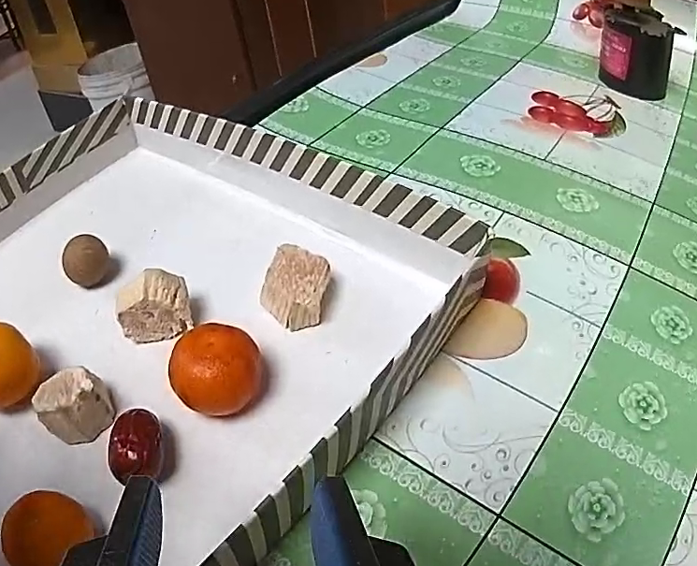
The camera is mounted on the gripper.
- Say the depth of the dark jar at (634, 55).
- Estimated at 36.6 centimeters.
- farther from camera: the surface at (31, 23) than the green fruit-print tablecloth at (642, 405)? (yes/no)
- yes
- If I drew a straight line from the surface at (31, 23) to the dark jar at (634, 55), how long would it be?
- It's about 219.3 centimeters.
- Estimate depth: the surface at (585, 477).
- Roughly 17.8 centimeters from the viewpoint.
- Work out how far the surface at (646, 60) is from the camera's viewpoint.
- It's roughly 36.5 centimeters from the lens.
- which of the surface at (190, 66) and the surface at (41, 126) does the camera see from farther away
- The surface at (41, 126).
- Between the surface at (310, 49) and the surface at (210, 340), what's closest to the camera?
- The surface at (210, 340) is in front.
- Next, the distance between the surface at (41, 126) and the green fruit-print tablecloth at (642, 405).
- Approximately 268.8 centimeters.
